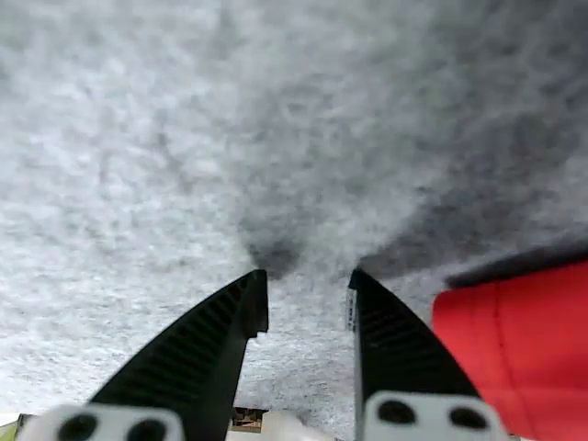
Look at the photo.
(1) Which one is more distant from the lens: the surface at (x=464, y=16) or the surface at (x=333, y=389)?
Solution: The surface at (x=333, y=389), I'd say.
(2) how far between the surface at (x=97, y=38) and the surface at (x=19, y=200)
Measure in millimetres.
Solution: About 57 mm apart.
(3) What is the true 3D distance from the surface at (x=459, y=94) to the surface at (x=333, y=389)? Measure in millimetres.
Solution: It comes to 180 mm.
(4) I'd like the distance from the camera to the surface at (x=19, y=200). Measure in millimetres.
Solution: Estimated at 107 mm.
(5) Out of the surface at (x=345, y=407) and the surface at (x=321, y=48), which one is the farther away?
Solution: The surface at (x=345, y=407) sits farther back.
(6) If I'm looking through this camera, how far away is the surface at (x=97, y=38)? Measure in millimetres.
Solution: Close to 72 mm.
